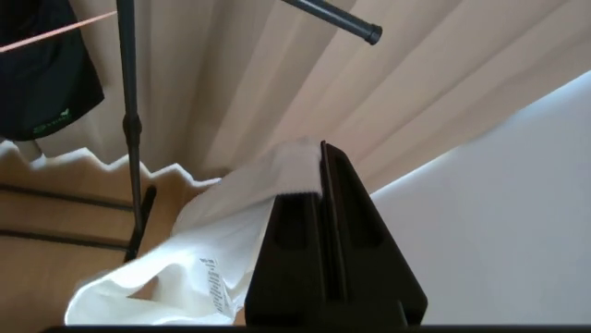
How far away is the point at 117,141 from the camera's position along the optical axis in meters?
1.117

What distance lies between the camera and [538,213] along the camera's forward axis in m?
0.765

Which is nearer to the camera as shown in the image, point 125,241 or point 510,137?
point 510,137

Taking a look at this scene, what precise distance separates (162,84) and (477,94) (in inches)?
34.14

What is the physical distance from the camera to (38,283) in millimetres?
993

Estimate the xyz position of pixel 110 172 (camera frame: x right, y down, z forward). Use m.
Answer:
(-0.740, 0.030, 1.223)

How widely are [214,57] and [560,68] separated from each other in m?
0.837

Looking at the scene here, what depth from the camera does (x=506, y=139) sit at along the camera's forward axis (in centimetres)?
89.0

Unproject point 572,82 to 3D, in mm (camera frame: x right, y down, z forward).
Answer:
(728, -212, 764)

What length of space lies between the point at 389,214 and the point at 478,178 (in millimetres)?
414

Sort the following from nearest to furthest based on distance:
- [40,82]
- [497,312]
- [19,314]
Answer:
[40,82] → [497,312] → [19,314]

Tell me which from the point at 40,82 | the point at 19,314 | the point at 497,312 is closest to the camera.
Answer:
the point at 40,82

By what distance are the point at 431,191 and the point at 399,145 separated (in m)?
0.224

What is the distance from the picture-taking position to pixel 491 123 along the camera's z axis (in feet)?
2.981

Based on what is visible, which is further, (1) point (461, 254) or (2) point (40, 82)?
(1) point (461, 254)

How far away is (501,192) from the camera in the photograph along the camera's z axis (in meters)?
0.861

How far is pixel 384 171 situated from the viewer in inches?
47.70

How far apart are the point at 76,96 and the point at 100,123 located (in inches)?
14.61

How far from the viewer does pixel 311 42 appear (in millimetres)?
693

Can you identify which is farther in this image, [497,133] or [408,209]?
[408,209]

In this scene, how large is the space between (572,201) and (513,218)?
0.448 feet

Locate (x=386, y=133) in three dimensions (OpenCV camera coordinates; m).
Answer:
(0.312, -0.104, 0.986)

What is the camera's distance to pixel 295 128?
0.985 m
